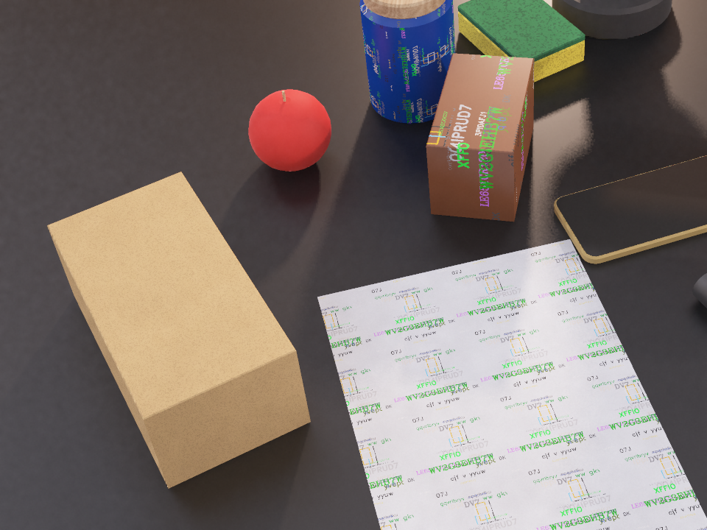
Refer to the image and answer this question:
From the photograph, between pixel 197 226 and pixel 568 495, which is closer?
pixel 568 495

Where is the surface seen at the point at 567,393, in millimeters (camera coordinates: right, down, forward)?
(155, 93, 909)

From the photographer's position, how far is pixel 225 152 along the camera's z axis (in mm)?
1130

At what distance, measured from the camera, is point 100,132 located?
1168 mm

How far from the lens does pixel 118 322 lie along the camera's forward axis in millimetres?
888

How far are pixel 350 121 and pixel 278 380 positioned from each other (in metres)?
0.351

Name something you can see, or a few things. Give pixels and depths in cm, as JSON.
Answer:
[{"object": "box", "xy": [181, 327], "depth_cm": 87.8}]

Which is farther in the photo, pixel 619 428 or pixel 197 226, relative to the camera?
pixel 197 226

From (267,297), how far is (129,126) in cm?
26.8

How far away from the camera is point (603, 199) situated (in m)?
1.031

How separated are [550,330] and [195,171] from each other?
0.359 meters

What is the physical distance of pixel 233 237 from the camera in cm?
105.4

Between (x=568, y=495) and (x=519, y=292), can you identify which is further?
(x=519, y=292)

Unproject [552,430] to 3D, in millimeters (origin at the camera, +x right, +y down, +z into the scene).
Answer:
(141, 118, 888)

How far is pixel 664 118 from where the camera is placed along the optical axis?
1.105m

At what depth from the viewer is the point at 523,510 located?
84.6 centimetres

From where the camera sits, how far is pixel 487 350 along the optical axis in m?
0.944

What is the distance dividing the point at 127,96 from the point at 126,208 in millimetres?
263
